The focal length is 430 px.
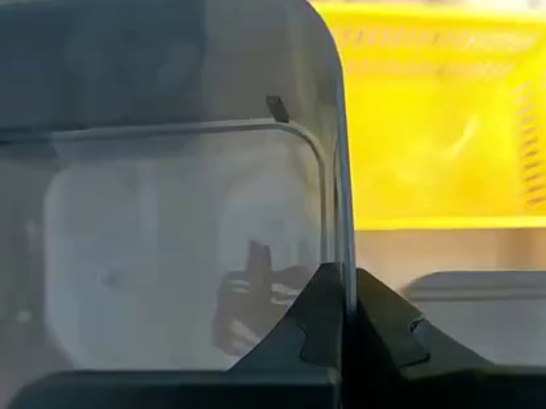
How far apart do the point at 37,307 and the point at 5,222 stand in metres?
0.05

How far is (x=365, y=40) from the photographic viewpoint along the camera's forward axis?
238 mm

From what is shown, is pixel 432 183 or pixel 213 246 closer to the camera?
pixel 213 246

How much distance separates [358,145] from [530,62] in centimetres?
12.1

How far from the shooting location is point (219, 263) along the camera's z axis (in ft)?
0.66

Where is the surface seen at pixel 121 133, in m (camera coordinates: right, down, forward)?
(-0.074, -0.035, 0.214)

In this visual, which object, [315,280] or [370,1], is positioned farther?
[370,1]

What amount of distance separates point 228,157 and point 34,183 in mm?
103

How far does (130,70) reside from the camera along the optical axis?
0.565ft

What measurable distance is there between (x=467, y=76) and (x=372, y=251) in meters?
0.13

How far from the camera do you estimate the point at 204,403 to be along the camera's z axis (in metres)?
0.04

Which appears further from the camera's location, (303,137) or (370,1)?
(370,1)

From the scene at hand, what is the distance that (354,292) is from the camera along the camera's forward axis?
0.282 feet

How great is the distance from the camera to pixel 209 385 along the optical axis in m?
0.03

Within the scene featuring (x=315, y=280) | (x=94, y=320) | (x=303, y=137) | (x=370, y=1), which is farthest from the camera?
(x=370, y=1)

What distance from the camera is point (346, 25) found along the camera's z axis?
22.7cm

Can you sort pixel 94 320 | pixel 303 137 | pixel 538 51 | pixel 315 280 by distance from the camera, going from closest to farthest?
pixel 315 280 → pixel 303 137 → pixel 94 320 → pixel 538 51

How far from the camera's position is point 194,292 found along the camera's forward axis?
0.20m

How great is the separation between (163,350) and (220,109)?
0.12m

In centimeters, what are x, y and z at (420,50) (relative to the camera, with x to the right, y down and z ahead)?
(8.8, -9.2, 24.8)

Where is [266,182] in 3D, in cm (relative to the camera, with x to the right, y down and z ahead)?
(-0.3, -1.0, 19.7)

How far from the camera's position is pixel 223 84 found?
6.91 inches

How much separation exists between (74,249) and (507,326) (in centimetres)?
24.1
